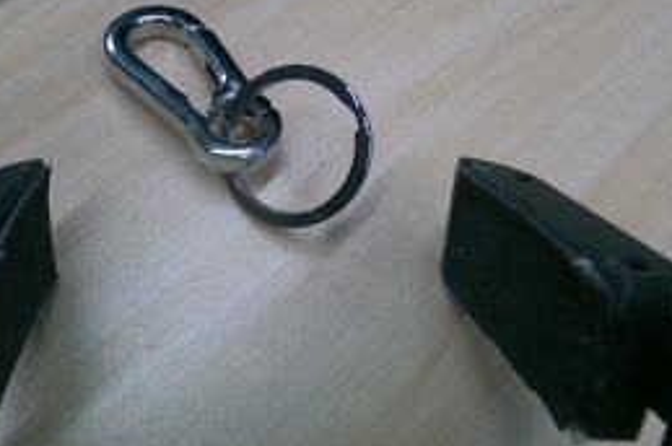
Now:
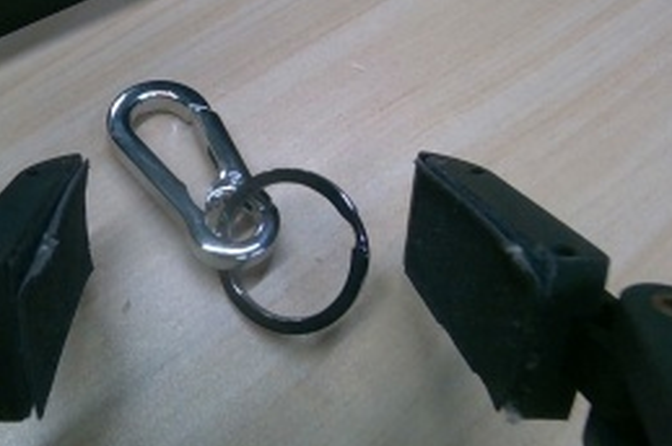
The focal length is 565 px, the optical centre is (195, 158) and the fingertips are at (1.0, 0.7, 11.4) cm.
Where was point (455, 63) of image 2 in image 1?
out of view
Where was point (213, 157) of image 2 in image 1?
[212, 73]
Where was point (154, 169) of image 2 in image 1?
[155, 84]
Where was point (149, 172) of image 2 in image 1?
[150, 87]
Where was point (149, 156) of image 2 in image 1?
[148, 73]
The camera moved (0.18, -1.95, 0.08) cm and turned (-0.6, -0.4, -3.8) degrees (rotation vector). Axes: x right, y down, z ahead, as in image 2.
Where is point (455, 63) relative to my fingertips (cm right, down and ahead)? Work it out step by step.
Match in image 1: out of view, so can't triangulate
Estimated depth ≈ 14.3 cm
Right of the camera = (x - centre x) × depth / focal length = (455 - 195) × 14.3 / 565 = 6.6 cm
Down from the camera = (y - centre y) × depth / focal length = (63 - 158) × 14.3 / 565 = -2.4 cm
From the fingertips = (right, down, depth) - fingertips = (6.6, -2.4, 14.3) - (1.0, 0.7, 11.4) = (5.6, -3.1, 2.9) cm
Would the fingertips close on that exact spot? no
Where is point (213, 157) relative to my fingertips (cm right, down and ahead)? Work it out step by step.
Match in image 1: (212, 73)
Lens distortion: small
Corrected for the turn = (212, 73) rotated by (0.6, 0.4, 3.8) degrees = (222, 68)
Shift in y = 68 - 157 = -89 px
Pixels from centre = 68 - 158 = -90 px
Depth = (focal length × move down - pixels from centre × move ahead) / shift = (565 × (-1.95) - (-90) × 0.08) / (-89) = (-1101.75 - (-7.2)) / (-89) = -1094.55 / (-89) = 12.3 cm
Right of the camera = (x - centre x) × depth / focal length = (213 - 195) × 12.3 / 565 = 0.4 cm
Down from the camera = (y - centre y) × depth / focal length = (157 - 158) × 12.3 / 565 = 0.0 cm
From the fingertips = (right, down, depth) - fingertips = (0.4, 0.0, 12.3) - (1.0, 0.7, 11.4) = (-0.6, -0.7, 0.9) cm
Would the fingertips close on that exact spot? maybe
